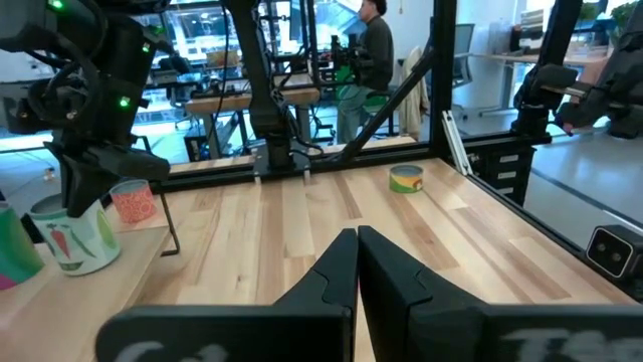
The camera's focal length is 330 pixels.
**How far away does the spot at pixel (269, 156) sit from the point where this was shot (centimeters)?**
71.5 centimeters.

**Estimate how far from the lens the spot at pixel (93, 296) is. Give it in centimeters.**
34.2 centimeters.

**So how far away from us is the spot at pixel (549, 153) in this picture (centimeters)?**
309.0 centimeters.

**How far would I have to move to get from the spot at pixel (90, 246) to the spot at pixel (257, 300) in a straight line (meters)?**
0.201 meters.

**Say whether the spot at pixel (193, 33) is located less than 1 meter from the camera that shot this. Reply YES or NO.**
NO.

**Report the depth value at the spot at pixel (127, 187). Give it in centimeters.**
58.9 centimeters.

